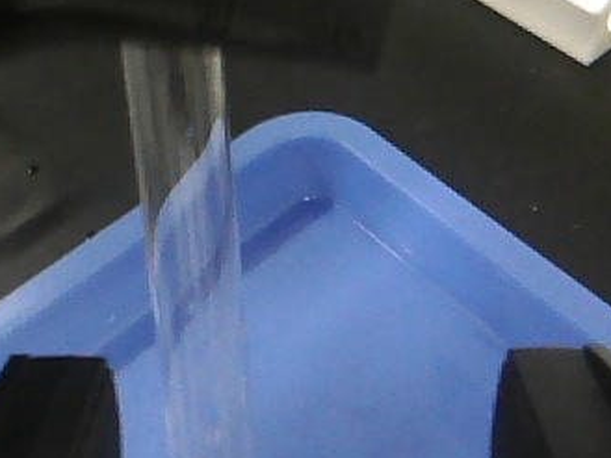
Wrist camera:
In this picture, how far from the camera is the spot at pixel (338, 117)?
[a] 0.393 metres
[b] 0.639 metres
a
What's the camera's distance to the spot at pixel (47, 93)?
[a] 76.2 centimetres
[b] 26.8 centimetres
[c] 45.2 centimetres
c
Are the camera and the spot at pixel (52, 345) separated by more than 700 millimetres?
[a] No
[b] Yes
a
